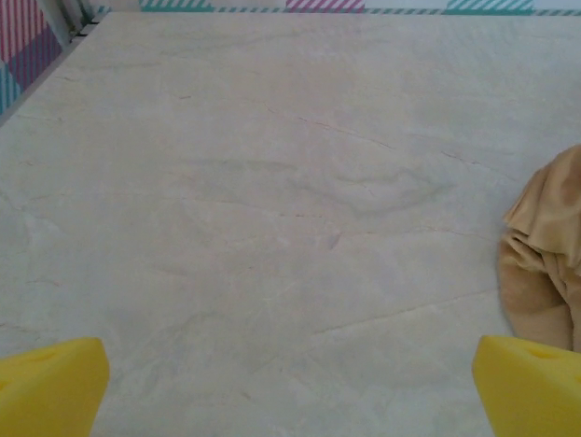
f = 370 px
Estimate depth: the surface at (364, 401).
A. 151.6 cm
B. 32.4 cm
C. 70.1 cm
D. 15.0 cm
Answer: D
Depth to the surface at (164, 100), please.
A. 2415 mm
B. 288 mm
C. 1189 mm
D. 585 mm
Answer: B
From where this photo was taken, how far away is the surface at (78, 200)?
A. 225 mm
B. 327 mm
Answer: A
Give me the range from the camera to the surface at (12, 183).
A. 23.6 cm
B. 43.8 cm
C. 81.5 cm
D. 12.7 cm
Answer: A
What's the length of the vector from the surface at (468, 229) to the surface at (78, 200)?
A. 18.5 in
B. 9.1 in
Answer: B
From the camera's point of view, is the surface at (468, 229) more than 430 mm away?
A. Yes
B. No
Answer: B
